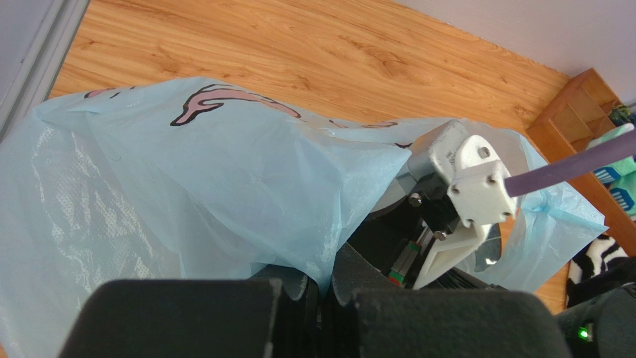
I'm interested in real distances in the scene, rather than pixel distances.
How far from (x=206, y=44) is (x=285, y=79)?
0.383ft

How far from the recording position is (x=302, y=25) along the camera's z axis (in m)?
0.511

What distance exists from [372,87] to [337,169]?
460mm

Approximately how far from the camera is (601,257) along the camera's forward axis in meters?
0.544

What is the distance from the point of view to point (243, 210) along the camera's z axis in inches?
3.98

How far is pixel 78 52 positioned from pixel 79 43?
0.044 ft

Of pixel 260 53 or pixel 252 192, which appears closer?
pixel 252 192

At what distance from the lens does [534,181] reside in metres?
0.120

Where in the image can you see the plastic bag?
[187, 171]

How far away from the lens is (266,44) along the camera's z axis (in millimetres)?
476

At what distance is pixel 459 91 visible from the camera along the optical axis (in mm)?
597

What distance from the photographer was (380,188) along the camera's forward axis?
0.104m

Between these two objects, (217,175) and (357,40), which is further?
(357,40)

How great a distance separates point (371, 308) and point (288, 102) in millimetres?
448

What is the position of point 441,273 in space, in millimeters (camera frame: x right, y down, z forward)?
(59, 45, 159)

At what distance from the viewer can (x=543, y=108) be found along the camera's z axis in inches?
26.58

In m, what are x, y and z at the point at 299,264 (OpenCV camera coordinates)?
(-0.006, 0.023, 0.089)

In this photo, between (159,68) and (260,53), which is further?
(260,53)
